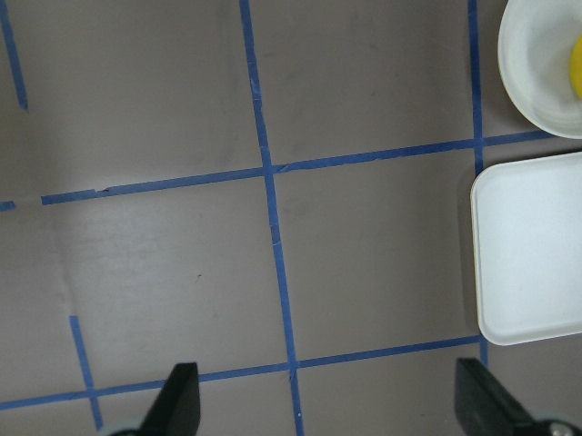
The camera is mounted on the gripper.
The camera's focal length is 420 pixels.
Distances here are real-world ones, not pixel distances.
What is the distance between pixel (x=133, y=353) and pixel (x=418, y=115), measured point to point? 43.2 centimeters
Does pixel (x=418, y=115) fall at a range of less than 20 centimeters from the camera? nope
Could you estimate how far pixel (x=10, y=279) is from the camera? 48.2 centimeters
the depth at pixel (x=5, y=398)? 51.2 centimeters
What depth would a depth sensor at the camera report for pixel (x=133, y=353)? 50.7 centimeters
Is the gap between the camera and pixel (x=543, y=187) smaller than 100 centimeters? yep
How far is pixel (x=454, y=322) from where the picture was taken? 51.7 centimeters
